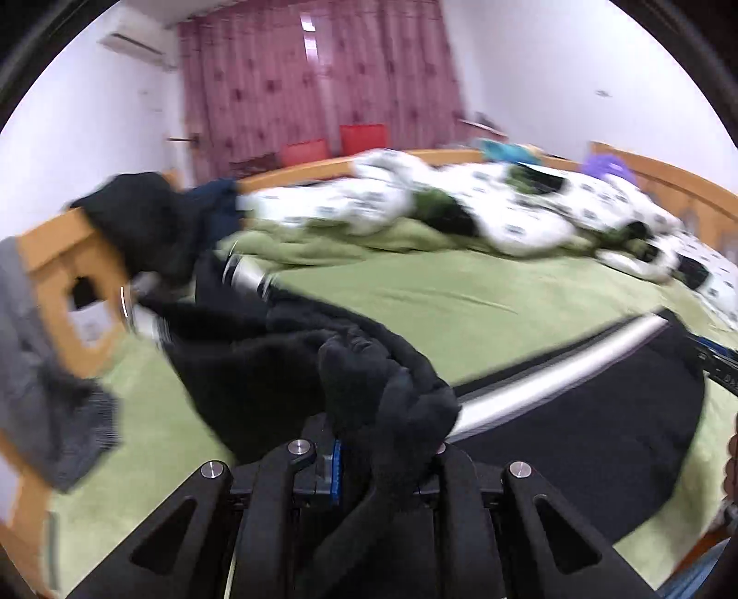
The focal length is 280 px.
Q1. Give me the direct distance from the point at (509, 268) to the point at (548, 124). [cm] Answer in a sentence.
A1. distance from the point at (509, 268) to the point at (548, 124) is roughly 158 centimeters

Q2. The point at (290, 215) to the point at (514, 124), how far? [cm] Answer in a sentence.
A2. The vector from the point at (290, 215) to the point at (514, 124) has a length of 203 centimeters.

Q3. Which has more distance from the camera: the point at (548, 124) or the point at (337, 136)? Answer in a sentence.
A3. Measured from the camera, the farther of the point at (337, 136) and the point at (548, 124) is the point at (337, 136).

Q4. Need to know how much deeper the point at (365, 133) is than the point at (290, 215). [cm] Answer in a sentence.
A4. Measured from the camera, the point at (365, 133) sits behind the point at (290, 215) by 109 centimeters.

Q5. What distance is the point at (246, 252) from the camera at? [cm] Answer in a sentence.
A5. Judging by eye, the point at (246, 252) is 75 centimeters from the camera.

